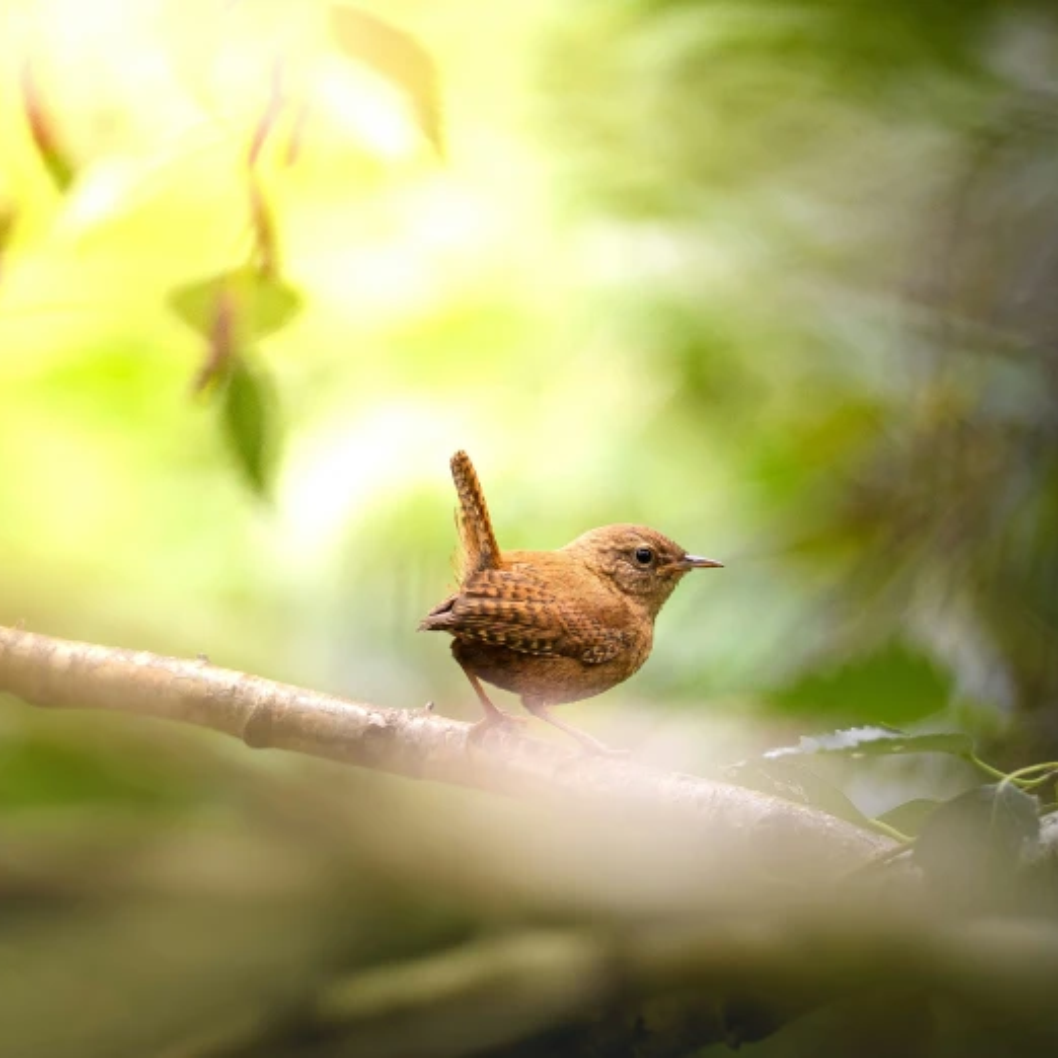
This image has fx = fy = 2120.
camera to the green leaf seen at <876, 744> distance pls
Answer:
0.512 meters.
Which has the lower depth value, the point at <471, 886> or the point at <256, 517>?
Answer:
The point at <471, 886>.
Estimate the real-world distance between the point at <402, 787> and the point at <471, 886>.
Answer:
0.038 meters.
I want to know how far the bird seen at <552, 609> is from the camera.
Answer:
0.513 meters.
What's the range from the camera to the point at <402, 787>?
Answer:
0.533 meters.
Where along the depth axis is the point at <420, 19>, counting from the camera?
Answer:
0.680 meters.
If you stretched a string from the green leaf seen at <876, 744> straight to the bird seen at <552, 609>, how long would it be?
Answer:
0.085 meters.
